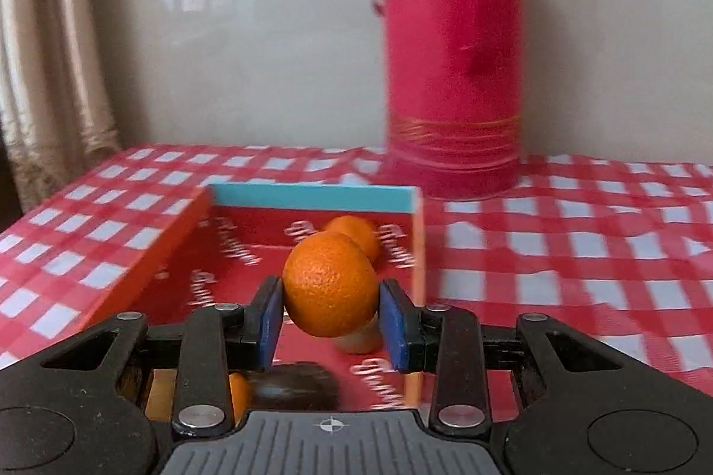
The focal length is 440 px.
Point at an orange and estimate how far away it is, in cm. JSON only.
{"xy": [330, 281], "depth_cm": 13.3}
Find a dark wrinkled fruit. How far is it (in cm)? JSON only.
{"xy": [303, 385], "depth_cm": 19.0}
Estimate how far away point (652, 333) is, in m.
0.221
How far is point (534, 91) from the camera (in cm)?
48.7
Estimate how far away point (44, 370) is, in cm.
6.4
